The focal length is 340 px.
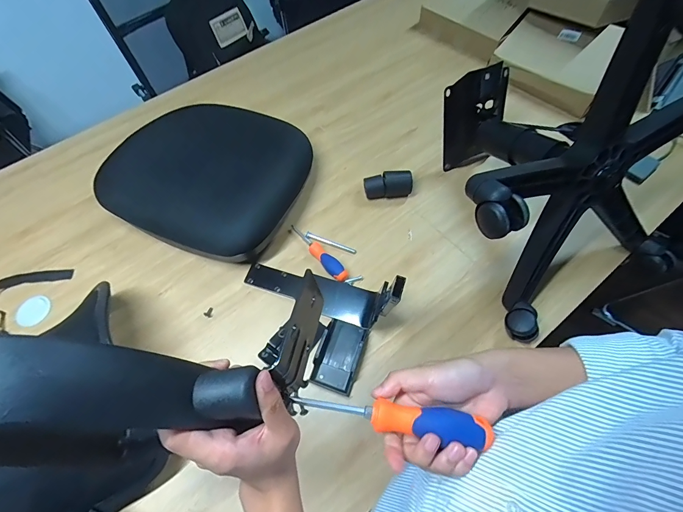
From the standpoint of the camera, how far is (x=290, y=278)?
2.386 feet

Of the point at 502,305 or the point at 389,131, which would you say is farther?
the point at 389,131

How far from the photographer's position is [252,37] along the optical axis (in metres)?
1.294

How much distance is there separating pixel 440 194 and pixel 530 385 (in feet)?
1.822

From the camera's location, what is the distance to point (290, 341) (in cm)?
30.7

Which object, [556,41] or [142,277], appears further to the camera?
[556,41]

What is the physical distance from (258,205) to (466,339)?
52.6cm

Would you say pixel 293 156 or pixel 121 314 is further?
pixel 293 156

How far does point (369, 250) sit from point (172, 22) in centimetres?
112.1

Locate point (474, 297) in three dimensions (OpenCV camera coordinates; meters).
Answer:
(0.274, 0.085, 0.702)

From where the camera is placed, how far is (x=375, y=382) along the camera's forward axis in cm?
63.9

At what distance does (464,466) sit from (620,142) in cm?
54.0

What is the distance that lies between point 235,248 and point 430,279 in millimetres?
415

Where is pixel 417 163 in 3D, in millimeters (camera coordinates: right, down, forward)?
(190, -231, 853)

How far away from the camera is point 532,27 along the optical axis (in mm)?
975

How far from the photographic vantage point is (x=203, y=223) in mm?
710

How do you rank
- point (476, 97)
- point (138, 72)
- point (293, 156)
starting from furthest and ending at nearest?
point (138, 72)
point (293, 156)
point (476, 97)

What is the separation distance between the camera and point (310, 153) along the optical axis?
0.841m

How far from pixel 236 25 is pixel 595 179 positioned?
1.266 metres

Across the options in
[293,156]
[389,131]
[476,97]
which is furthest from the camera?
[389,131]

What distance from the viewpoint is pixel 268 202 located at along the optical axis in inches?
30.98

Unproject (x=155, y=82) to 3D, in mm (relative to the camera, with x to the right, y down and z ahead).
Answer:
(-731, -683, 1341)

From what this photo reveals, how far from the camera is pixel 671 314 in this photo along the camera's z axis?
53.82 inches
